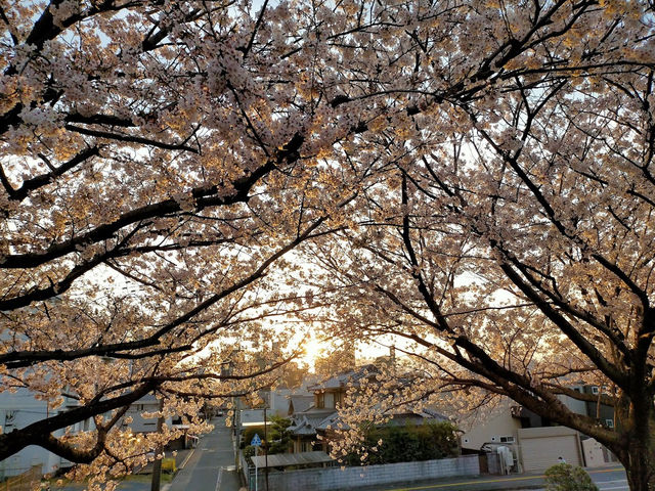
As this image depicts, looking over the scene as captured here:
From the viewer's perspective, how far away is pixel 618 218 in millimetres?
5520

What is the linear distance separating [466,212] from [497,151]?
82 cm

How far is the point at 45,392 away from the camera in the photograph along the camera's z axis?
544 centimetres

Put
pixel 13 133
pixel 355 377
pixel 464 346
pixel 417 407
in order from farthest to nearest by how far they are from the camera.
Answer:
pixel 355 377
pixel 417 407
pixel 464 346
pixel 13 133

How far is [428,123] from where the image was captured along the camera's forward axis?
4422 millimetres

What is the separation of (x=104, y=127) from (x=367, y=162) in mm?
2881

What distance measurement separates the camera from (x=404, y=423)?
69.1 ft

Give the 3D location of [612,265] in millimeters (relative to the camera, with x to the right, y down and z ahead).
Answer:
(3363, 235, 4789)

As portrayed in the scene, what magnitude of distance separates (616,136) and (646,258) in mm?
1824

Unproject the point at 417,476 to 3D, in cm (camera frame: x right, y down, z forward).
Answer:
(425, 1095, 1927)

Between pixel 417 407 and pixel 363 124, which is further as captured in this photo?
pixel 417 407

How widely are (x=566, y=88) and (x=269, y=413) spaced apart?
121ft

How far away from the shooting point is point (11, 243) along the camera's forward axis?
13.7 feet

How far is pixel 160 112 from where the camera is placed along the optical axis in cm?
295

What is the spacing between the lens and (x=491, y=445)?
22.6m

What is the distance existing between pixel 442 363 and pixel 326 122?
9704mm

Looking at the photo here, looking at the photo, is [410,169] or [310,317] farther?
[310,317]

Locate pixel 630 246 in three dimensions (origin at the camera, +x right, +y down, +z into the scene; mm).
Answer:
(4942, 8, 6609)

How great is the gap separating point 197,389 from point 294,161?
229 inches

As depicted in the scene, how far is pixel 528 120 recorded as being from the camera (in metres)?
4.52

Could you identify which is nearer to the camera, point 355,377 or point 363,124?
point 363,124

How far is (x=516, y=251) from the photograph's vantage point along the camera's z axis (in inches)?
220

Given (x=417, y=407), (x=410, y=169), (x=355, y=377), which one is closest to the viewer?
(x=410, y=169)
